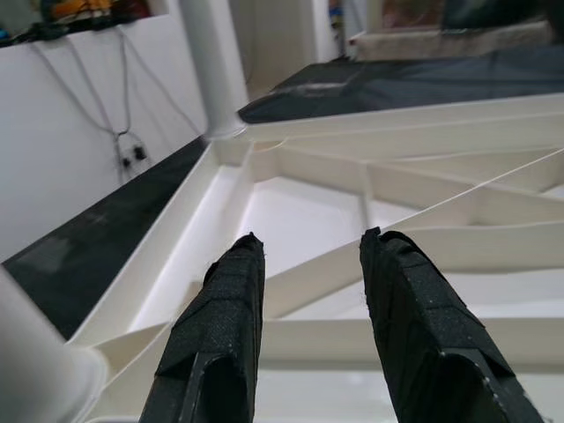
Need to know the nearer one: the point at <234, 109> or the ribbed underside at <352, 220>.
the ribbed underside at <352, 220>
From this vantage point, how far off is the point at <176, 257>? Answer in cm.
around 29 cm
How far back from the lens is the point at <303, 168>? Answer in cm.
around 34 cm
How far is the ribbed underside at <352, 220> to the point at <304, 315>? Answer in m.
around 0.10 m
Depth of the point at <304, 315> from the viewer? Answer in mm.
around 191 mm
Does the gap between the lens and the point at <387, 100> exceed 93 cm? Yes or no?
no
